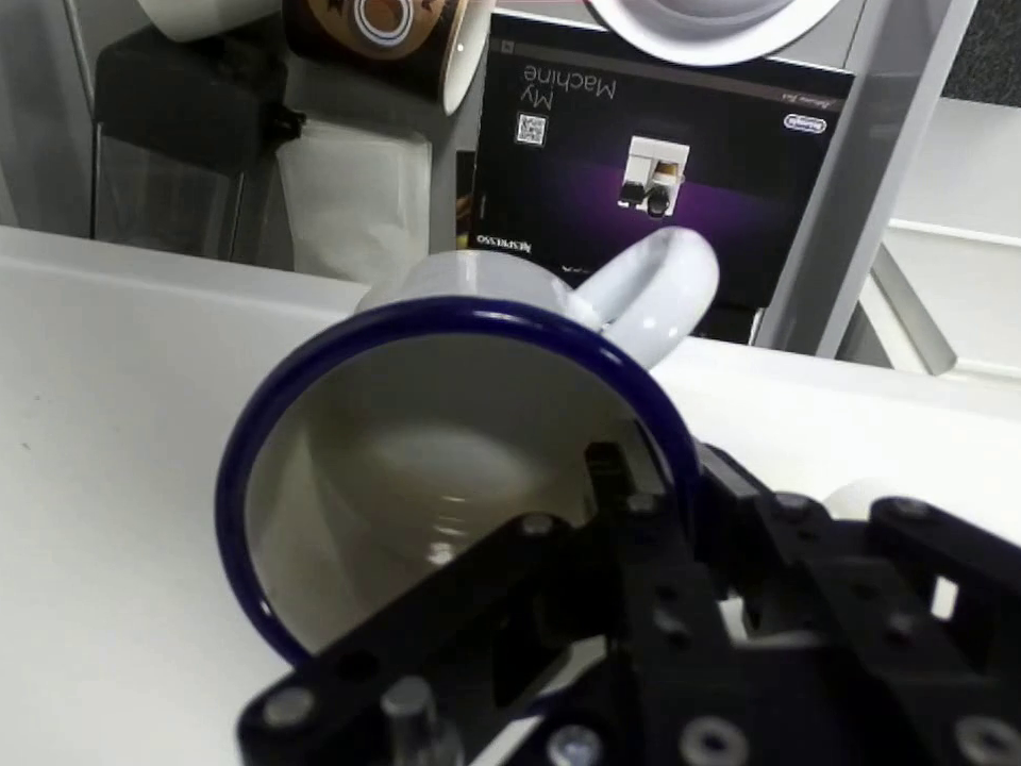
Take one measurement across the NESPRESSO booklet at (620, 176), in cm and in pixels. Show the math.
Physical size ≈ 20.7 cm
Edges: (477, 151), (803, 209)
Size in the image = √((803 - 477)² + (209 - 151)²) = 331 px
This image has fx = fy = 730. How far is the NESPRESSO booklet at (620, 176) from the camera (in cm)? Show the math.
Depth = focal length × physical size / size in the image = 730 × 20.7 / 331 = 45.7 cm
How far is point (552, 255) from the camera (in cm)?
49.7
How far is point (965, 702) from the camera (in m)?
0.074
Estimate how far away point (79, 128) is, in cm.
50.4
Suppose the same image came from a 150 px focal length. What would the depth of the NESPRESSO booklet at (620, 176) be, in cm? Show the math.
Depth = focal length × physical size / size in the image = 150 × 20.7 / 331 = 9.4 cm
